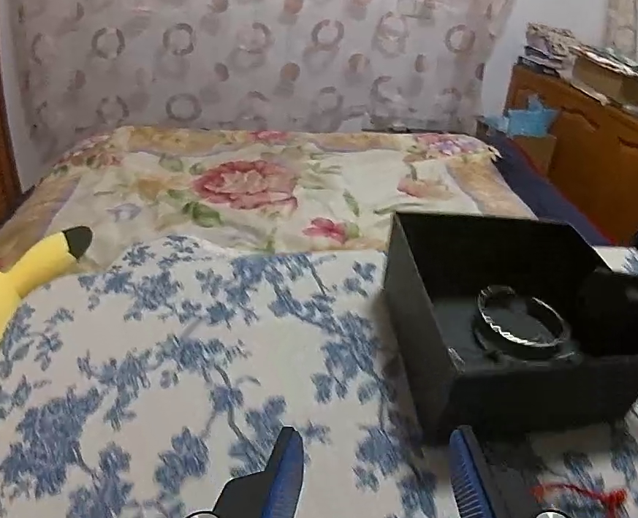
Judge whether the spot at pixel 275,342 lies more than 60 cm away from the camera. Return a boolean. false
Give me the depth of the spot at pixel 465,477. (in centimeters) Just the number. 8.9
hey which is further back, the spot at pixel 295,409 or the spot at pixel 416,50 spot at pixel 416,50
